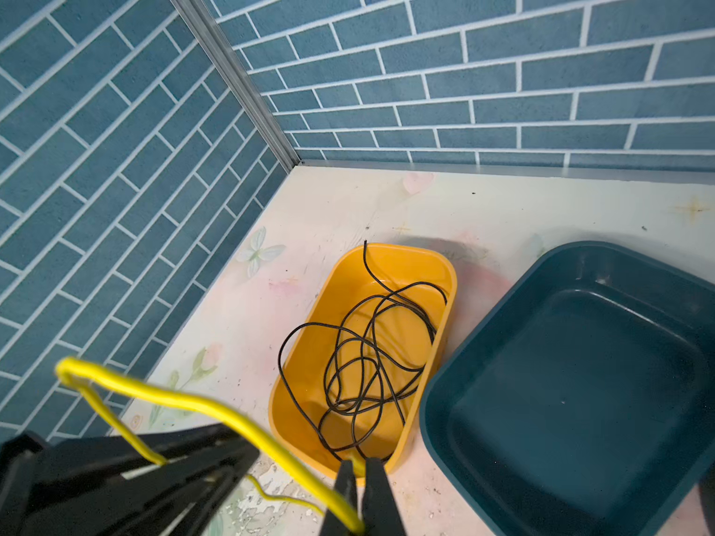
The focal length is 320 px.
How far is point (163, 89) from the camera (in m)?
0.534
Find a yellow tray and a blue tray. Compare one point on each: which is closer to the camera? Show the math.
Yellow tray: at (401, 266), depth ≈ 41.2 cm
Blue tray: at (601, 385), depth ≈ 29.6 cm
Comparison: 29.6 < 41.2
Closer: blue tray
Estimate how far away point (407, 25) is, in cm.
40.3
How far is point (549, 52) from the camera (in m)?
0.352
